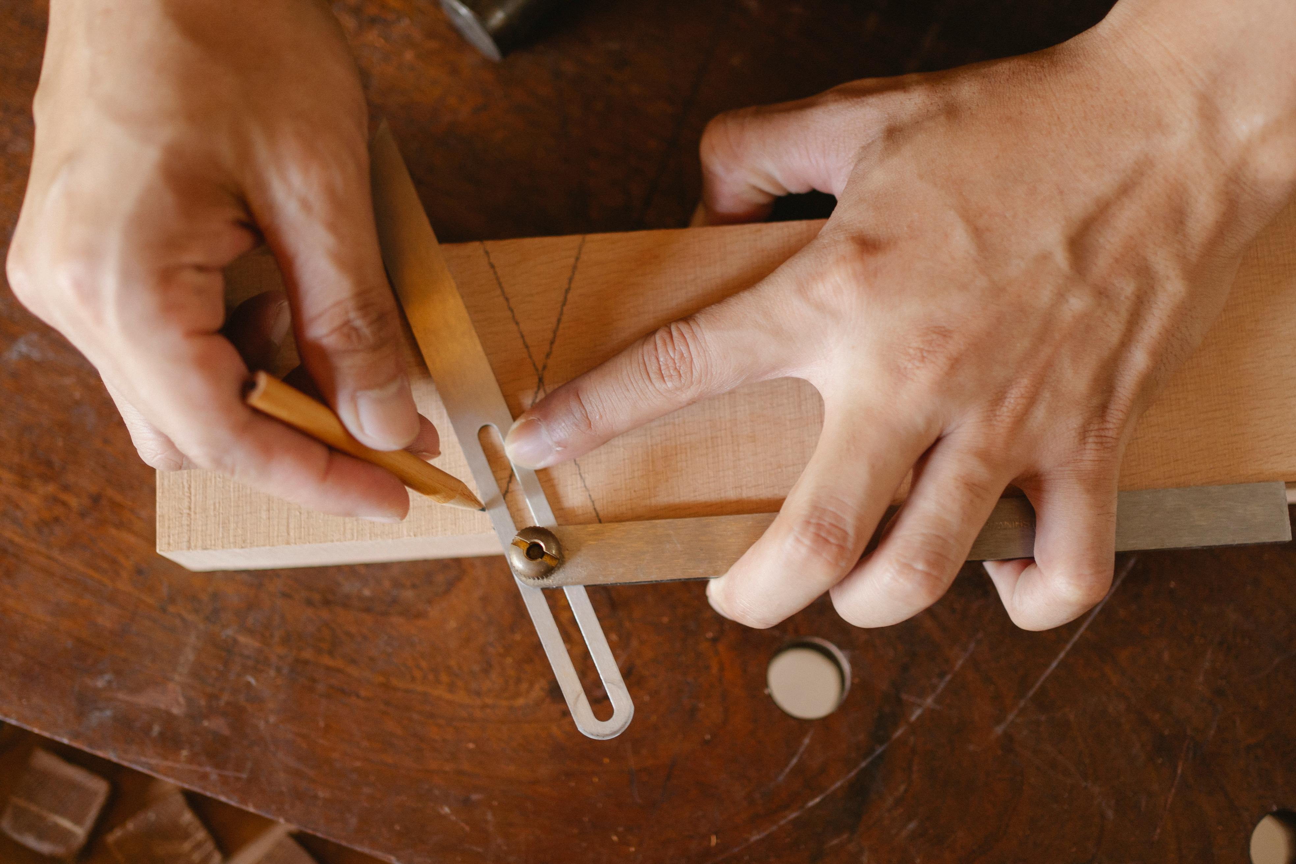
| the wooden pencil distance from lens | 8.5 inches |
